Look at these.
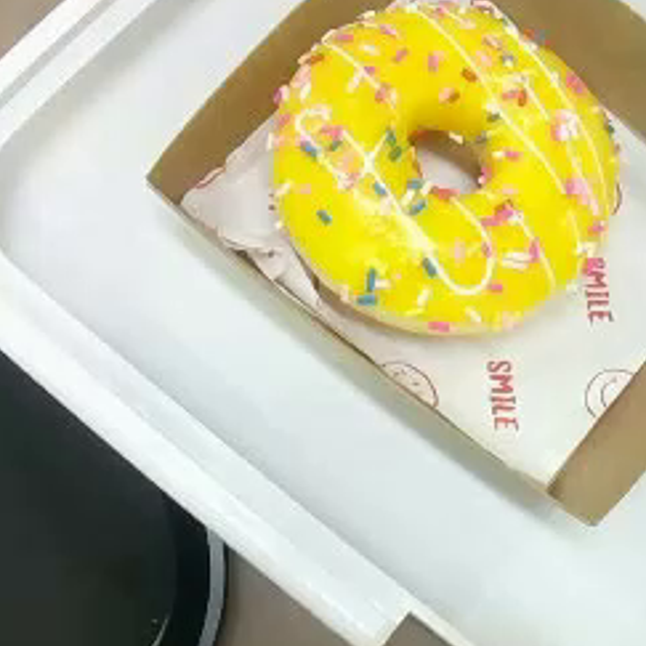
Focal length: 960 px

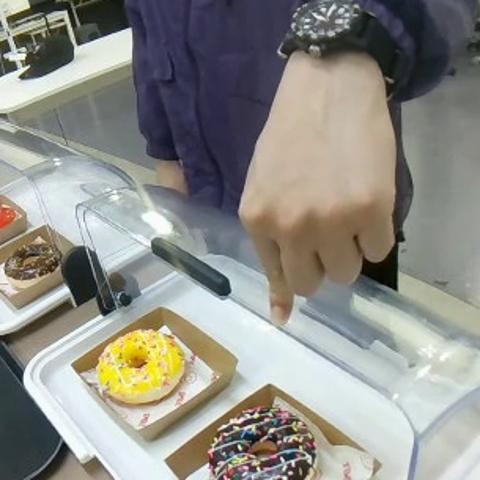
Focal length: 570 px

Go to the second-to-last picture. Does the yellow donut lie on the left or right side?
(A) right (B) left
(A) right
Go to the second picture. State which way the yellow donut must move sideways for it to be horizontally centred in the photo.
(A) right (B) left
(A) right
